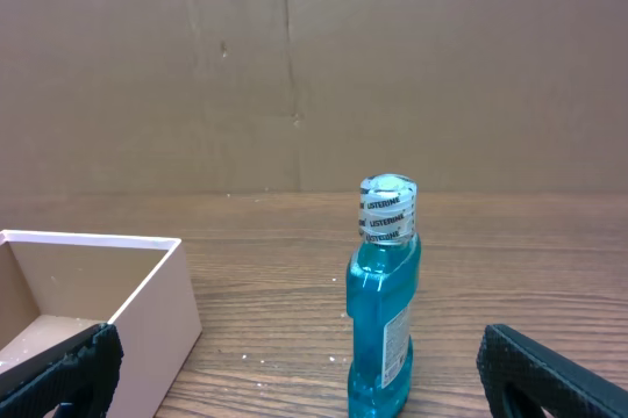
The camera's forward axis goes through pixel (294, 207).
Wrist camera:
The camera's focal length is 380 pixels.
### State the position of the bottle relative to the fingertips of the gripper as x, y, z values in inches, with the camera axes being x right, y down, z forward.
[1.9, -0.2, 4.4]

